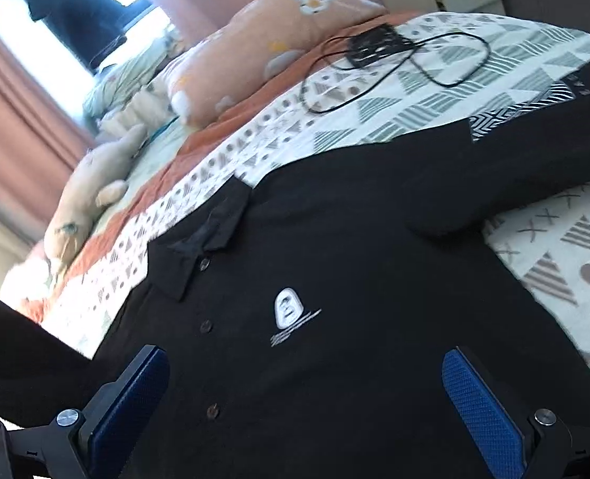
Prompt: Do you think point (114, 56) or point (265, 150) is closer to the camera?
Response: point (265, 150)

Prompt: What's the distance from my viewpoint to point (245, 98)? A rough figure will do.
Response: around 32 inches

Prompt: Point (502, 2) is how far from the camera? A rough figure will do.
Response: around 38 inches

